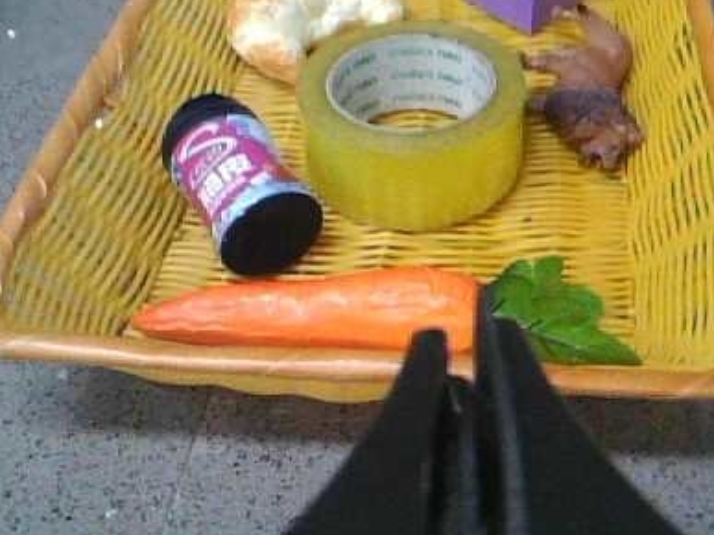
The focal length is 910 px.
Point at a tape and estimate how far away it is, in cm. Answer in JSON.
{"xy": [390, 176], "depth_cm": 40.1}
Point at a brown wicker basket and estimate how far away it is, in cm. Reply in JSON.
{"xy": [95, 240], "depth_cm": 37.7}
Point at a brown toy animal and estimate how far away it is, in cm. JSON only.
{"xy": [587, 111], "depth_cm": 45.7}
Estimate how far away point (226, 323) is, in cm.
35.4
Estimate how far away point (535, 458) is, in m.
0.081
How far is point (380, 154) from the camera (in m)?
0.394
